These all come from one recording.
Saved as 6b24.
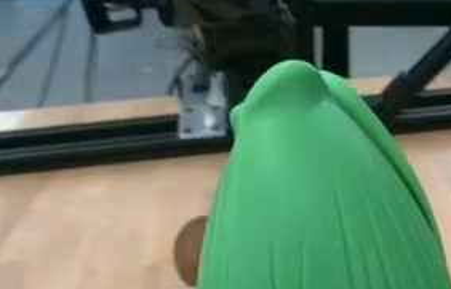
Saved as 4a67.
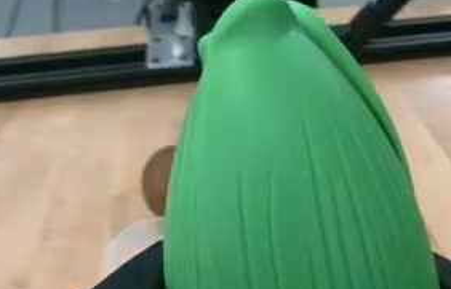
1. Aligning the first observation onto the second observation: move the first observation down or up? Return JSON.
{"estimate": "up"}
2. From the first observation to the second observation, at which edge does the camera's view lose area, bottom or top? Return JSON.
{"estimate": "top"}
